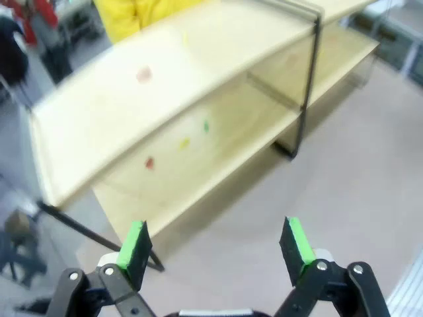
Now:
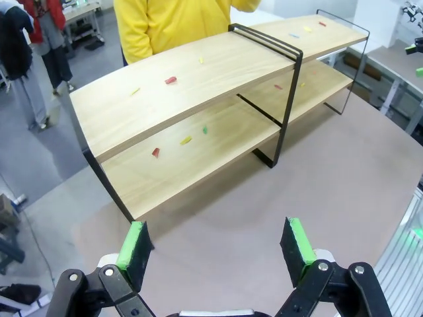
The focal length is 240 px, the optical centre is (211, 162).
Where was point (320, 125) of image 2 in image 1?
[344, 101]
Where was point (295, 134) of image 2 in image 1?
[317, 114]
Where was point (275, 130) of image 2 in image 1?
[292, 118]
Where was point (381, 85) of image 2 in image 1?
[397, 45]
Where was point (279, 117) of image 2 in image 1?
[298, 98]
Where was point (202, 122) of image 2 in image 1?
[202, 117]
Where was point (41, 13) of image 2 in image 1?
[31, 16]
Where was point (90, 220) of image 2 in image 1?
[94, 240]
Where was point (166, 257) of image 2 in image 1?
[178, 278]
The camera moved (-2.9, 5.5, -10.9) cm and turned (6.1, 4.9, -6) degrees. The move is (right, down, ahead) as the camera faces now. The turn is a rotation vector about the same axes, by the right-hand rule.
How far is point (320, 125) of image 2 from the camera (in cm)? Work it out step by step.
Same point in image 1: (344, 101)
Lens distortion: too large to triangulate
Estimated depth ≈ 79.3 cm
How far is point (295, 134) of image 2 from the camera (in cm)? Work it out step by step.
Same point in image 1: (317, 114)
Lens distortion: too large to triangulate
Estimated depth ≈ 76.9 cm
